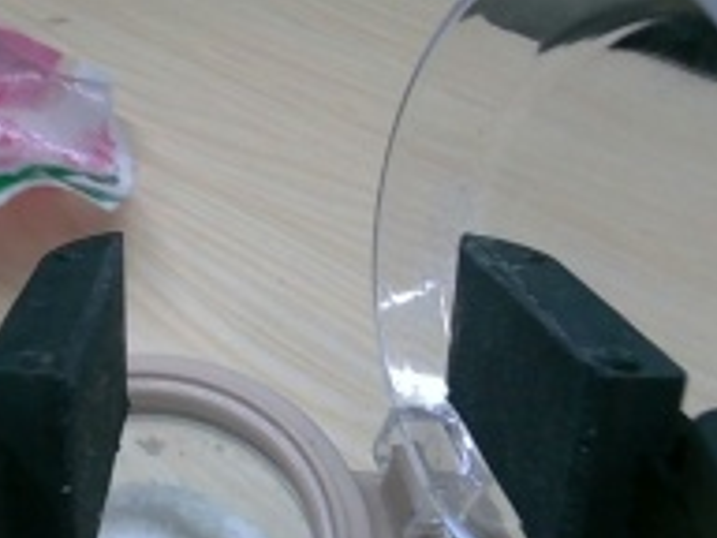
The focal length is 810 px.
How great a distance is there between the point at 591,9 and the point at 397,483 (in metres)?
0.079

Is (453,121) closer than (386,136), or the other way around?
(453,121)

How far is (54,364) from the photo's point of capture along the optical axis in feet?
0.224

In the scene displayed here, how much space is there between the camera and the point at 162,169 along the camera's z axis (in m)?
0.361

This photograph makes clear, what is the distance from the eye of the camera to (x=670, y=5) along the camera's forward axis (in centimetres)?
11.1

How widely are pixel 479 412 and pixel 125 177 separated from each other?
0.810 ft

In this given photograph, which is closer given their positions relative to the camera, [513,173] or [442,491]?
[442,491]

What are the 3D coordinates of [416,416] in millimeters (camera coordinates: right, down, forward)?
(9, 24, 134)

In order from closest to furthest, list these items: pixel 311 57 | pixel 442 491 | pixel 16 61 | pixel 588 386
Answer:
pixel 588 386 < pixel 442 491 < pixel 16 61 < pixel 311 57

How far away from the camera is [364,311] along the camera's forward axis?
30.9cm

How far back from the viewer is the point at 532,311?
0.085m

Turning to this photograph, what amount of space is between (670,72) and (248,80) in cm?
33.7

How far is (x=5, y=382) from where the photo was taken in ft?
0.218

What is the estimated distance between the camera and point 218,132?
39.0cm

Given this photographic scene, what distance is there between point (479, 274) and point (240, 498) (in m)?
0.077

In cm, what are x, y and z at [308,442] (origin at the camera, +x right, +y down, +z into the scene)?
(-0.9, 3.1, 14.5)

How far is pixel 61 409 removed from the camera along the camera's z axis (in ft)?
0.221

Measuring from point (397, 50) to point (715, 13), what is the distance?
16.32 inches

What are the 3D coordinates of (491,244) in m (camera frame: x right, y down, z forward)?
(0.015, -0.003, 0.100)

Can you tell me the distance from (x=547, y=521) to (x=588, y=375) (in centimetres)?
1.7

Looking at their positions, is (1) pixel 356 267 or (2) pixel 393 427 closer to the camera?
(2) pixel 393 427

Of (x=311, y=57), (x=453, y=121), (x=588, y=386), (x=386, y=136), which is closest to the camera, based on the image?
(x=588, y=386)

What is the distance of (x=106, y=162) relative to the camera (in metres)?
0.313
